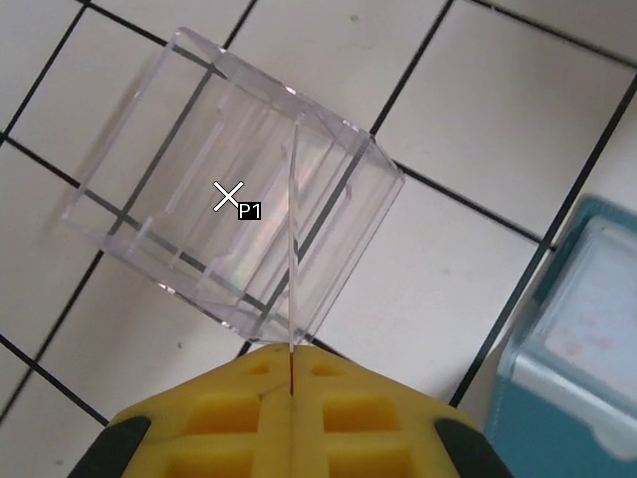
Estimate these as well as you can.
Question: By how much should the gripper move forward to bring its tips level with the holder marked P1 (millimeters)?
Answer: Something like 159 millimetres.

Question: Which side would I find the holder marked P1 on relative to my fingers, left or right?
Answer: Left, that's it.

